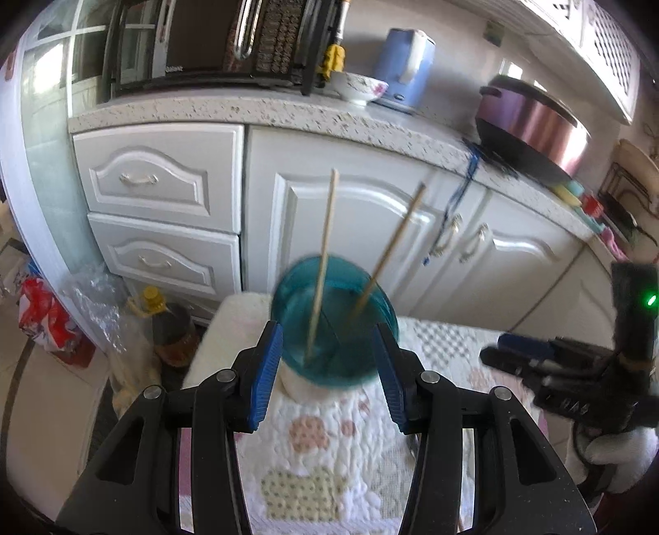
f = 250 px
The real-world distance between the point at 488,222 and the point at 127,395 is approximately 105.9 cm.
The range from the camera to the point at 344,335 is 25.5 cm.
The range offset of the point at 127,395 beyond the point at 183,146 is 17.0 cm.
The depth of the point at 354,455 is 23.6 cm.
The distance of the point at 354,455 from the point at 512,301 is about 66.8 cm.
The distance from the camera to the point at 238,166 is 38.8 cm.
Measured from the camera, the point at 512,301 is 61.6 cm away.
